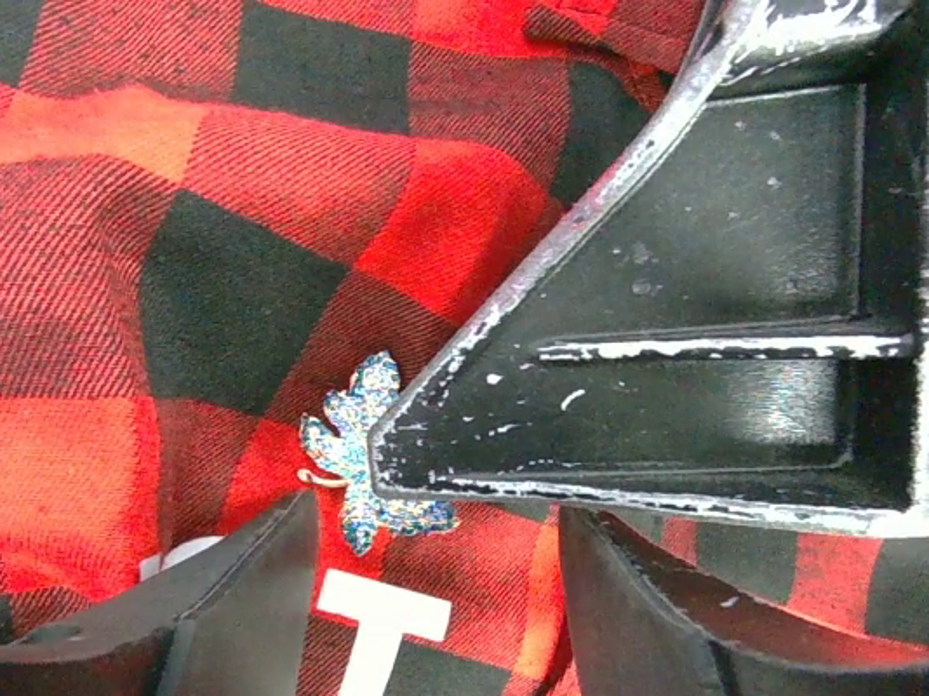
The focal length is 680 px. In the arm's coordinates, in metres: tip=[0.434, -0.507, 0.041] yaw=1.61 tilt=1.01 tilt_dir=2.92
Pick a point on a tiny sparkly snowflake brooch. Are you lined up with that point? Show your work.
Tiny sparkly snowflake brooch: pixel (354, 409)
Where the gripper would land if lowered straight down: (434, 506)
Gap right in the picture ≈ -0.017 m
Gap up in the picture ≈ 0.022 m
Picture right, in the arm's axes = (cos(yaw), sin(yaw)) = (cos(1.61), sin(1.61)) = (-0.039, 0.999)
Picture up, in the arm's axes = (-sin(yaw), cos(yaw)) = (-0.999, -0.039)
Move = gap right × picture right + gap up × picture up = -0.017 × (-0.039, 0.999) + 0.022 × (-0.999, -0.039) = (-0.021, -0.018) m
Target = tip + move = (0.434, -0.507) + (-0.021, -0.018) = (0.413, -0.525) m
Distance to move = √((-0.021)² + (-0.018)²) = 0.028 m
Lined up (within 0.02 m)? 0.028 ≥ 0.02, so no
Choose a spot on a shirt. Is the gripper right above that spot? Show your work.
Shirt: pixel (152, 218)
Where the gripper would land if lowered straight down: (434, 506)
Gap right in the picture ≈ -0.059 m
Gap up in the picture ≈ 0.049 m
Picture right, in the arm's axes = (cos(yaw), sin(yaw)) = (cos(1.61), sin(1.61)) = (-0.039, 0.999)
Picture up, in the arm's axes = (-sin(yaw), cos(yaw)) = (-0.999, -0.039)
Move = gap right × picture right + gap up × picture up = -0.059 × (-0.039, 0.999) + 0.049 × (-0.999, -0.039) = (-0.047, -0.061) m
Target = tip + move = (0.434, -0.507) + (-0.047, -0.061) = (0.387, -0.568) m
Distance to move = √((-0.047)² + (-0.061)²) = 0.077 m
Lined up (within 0.02 m)? 0.077 ≥ 0.02, so no
